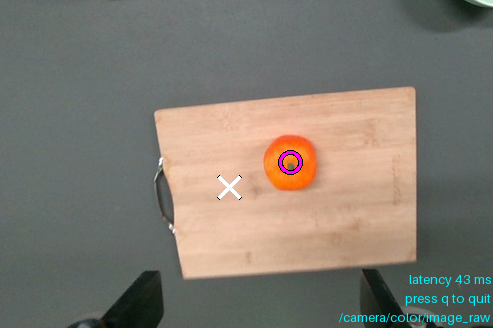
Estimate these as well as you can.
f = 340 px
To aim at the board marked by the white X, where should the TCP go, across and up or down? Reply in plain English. Correction is 6.2 centimetres left and 0.5 centimetres up.
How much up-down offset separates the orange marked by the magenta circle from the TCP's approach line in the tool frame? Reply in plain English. Around 4.3 centimetres up, I think.
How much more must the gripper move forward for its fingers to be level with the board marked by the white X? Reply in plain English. I'd say 28.9 centimetres.
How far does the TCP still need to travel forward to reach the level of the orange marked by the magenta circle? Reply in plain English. Around 22.7 centimetres forward.
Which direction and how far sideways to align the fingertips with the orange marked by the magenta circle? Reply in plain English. 1.7 centimetres right.
